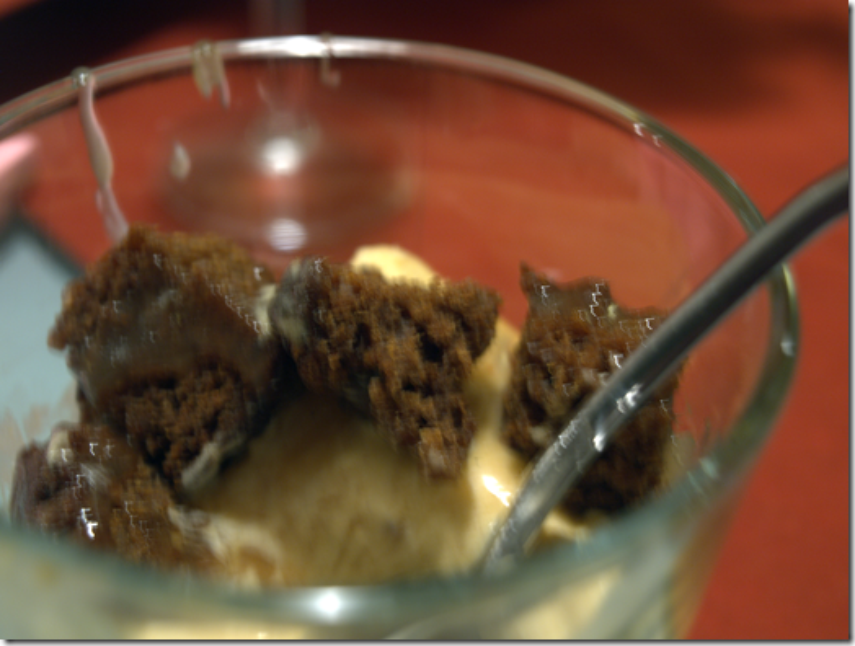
Query: What's the as-the-crow-flies distance from the dessert serving seen at 320,411 to the crumbly cake crumb seen at 173,349? [millimetres] Just the number.
Result: 18
Query: Can you tell me whether the dessert serving seen at 320,411 or the spot at pixel 611,229 is closer to the camera?
Result: dessert serving seen at 320,411
Query: Need depth of the metal spoon from the camera. [millimetres] Just the number.
Result: 120
Query: I'd like the distance from the camera to the crumbly cake crumb seen at 173,349. [millimetres] Just the number.
Result: 134
Query: Give me the depth of the spot at pixel 380,359. [millimetres] Just the number.
Result: 125
Query: How far from the camera would you say the spot at pixel 514,424 is? [millimetres] Just the number.
Result: 134
Query: Need depth of the spot at pixel 443,346 from the camera. [millimetres] Just the number.
Result: 130
Query: What distance is there between the metal spoon seen at 661,362 and the spot at pixel 443,346? [millimetres] Just the number.
Result: 24
